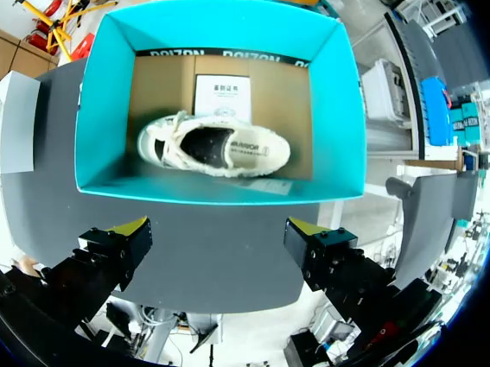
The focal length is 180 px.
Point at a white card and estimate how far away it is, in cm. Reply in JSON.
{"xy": [221, 94], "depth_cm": 34.6}
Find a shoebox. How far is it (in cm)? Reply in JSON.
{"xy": [144, 66], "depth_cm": 33.8}
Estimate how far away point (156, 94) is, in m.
0.342
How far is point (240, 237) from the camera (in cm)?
35.1
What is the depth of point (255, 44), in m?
0.295
